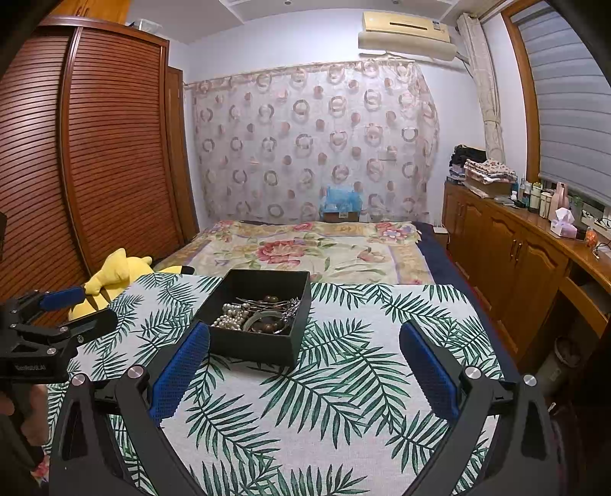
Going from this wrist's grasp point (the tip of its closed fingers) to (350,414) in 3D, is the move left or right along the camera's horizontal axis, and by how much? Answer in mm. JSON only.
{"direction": "right", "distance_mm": 45}

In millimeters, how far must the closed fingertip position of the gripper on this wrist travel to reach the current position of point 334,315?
214

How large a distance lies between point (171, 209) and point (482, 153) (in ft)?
7.846

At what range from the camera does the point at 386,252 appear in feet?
3.713

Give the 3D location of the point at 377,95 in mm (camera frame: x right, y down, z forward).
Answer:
(637, -1403, 1610)

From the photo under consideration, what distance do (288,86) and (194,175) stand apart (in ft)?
4.253

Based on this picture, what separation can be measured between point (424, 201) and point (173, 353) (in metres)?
2.236

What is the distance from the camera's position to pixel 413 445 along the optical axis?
0.150 m

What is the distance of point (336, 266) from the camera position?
104.8 cm

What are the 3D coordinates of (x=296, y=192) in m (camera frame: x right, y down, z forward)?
(-0.071, -0.603, 2.122)

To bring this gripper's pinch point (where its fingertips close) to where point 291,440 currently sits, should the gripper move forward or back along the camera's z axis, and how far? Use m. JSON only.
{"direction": "forward", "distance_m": 0.046}

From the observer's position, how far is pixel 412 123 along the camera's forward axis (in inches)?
64.75

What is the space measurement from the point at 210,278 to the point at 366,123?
1.919 meters

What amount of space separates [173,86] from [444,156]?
8.712 ft

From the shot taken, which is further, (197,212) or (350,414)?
(197,212)

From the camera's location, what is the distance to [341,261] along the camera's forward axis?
107.7cm

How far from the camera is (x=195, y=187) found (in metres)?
2.229

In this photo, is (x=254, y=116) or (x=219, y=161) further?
(x=219, y=161)

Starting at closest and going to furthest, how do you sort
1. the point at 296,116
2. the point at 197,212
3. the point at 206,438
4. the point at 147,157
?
the point at 206,438 → the point at 147,157 → the point at 296,116 → the point at 197,212

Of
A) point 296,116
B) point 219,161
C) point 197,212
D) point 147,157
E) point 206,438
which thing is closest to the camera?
point 206,438

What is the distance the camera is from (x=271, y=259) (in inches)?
45.33

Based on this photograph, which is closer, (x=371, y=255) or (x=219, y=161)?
(x=371, y=255)

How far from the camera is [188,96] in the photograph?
178.9cm

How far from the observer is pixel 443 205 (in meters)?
1.913

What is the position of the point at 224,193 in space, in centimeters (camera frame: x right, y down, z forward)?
(-79.8, -64.8, 221.2)

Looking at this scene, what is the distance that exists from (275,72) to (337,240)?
167.8 centimetres

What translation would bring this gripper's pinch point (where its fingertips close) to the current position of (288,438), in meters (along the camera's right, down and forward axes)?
(-0.016, 0.137, 0.047)
